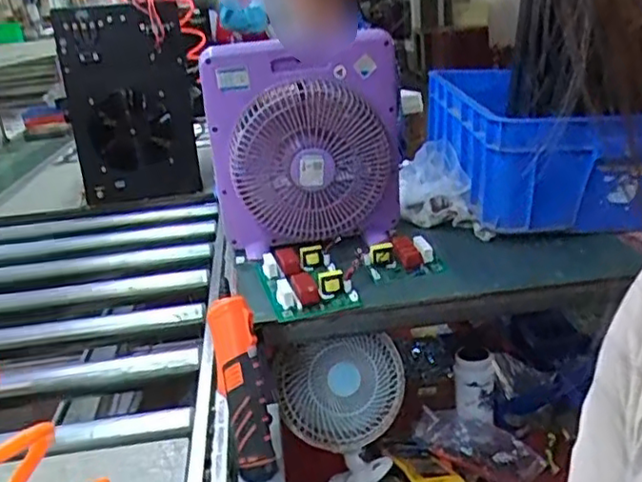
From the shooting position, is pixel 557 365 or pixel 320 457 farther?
pixel 557 365

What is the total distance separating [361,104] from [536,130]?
279 mm

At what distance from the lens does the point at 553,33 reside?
103.1 centimetres

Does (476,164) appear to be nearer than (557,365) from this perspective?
Yes

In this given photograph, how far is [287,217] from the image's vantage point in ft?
3.483

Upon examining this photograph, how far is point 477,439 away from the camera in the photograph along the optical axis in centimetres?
114.8

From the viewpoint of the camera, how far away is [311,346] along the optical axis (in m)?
0.948

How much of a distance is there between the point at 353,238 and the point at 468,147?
0.295 metres

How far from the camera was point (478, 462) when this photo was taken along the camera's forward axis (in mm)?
1089

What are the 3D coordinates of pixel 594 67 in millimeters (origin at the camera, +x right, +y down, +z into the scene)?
(426, -271, 1006)

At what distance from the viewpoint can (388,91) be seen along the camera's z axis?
1081 millimetres

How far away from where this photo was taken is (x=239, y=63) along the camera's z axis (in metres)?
1.001

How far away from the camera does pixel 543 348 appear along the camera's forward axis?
1.403m

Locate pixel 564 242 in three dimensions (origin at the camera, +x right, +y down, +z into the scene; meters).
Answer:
(0.395, 0.002, 1.049)

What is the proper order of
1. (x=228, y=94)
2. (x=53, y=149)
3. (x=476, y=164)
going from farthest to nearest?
(x=53, y=149) → (x=476, y=164) → (x=228, y=94)

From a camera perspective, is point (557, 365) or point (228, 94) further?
point (557, 365)

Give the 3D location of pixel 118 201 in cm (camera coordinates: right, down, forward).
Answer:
(-46.0, -9.0, 146.8)

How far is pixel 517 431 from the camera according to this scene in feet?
4.021

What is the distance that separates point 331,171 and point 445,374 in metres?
0.544

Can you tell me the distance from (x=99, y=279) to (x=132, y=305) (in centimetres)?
8.2

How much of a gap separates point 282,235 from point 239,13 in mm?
1965

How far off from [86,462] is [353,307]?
15.79 inches

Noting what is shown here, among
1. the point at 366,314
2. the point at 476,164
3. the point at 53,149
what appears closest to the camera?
the point at 366,314
